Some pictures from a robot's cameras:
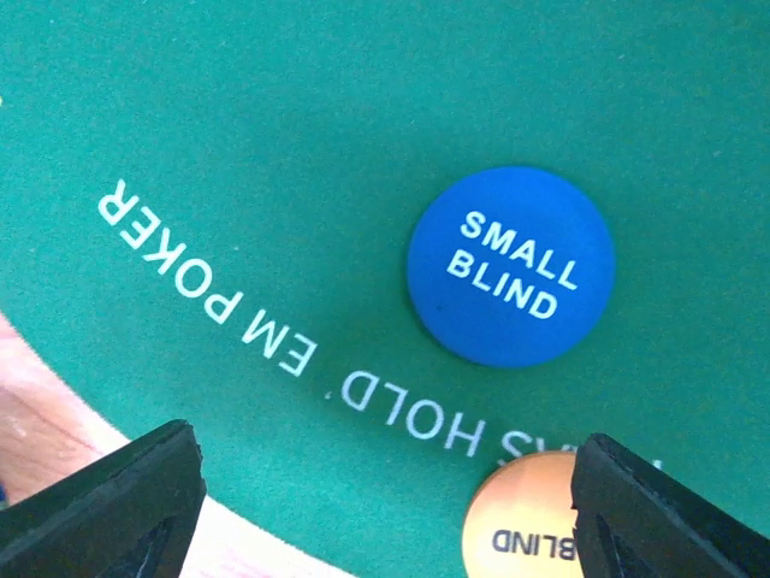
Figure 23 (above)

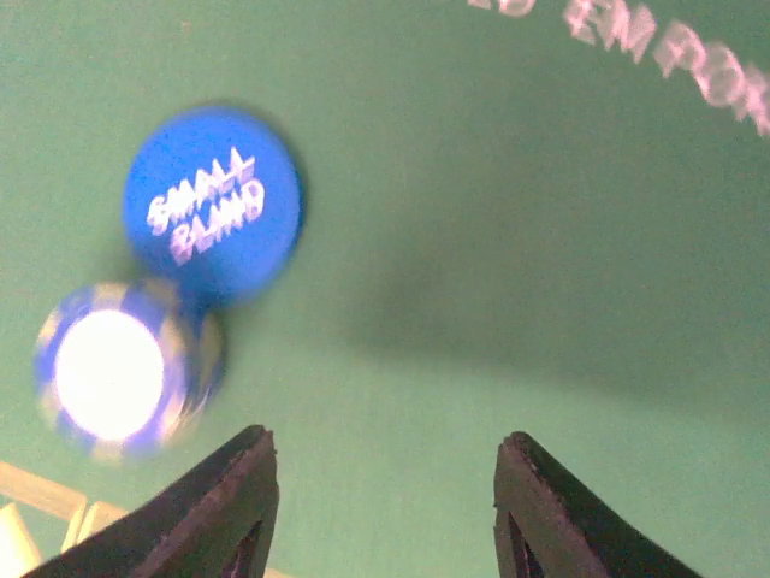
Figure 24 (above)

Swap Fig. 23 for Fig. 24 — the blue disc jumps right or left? left
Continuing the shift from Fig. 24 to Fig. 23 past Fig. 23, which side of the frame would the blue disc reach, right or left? right
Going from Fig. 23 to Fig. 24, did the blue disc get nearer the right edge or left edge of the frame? left edge
